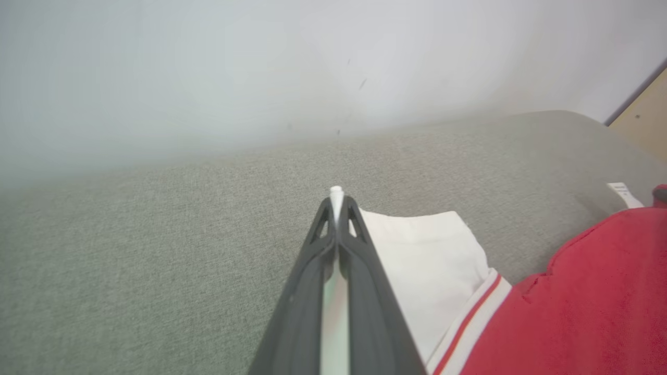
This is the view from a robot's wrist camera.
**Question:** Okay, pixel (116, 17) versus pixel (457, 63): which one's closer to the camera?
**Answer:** Pixel (116, 17)

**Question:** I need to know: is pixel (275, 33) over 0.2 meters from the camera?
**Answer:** Yes

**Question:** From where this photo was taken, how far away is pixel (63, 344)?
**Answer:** 0.128 meters

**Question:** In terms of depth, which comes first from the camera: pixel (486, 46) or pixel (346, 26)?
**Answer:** Pixel (346, 26)

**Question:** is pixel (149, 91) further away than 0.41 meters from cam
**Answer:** No

